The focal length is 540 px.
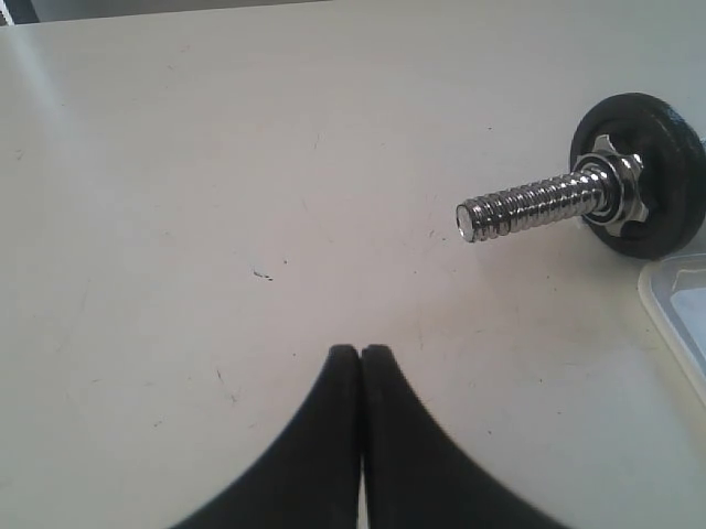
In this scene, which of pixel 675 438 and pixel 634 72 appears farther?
pixel 634 72

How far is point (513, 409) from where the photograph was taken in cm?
24.7

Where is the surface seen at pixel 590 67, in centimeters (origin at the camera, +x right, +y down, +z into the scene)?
(21.8, -15.7, 49.9)

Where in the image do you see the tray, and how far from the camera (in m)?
(680, 304), 0.289 m

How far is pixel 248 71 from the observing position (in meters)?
0.517

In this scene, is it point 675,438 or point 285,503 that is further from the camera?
point 675,438

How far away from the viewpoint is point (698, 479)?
220 millimetres

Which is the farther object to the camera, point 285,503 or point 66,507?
point 66,507

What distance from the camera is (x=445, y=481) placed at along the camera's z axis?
68mm

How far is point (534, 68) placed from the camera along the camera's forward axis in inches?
19.73

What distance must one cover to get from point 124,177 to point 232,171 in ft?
0.255

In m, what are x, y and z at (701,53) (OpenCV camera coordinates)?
(0.327, -0.175, 0.512)

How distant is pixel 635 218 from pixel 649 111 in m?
0.054

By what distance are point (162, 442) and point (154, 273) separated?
112 mm

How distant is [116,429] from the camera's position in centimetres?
24.6

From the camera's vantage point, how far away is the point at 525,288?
0.996 ft

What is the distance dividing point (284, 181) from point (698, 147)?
0.247 m

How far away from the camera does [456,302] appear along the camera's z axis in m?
0.297
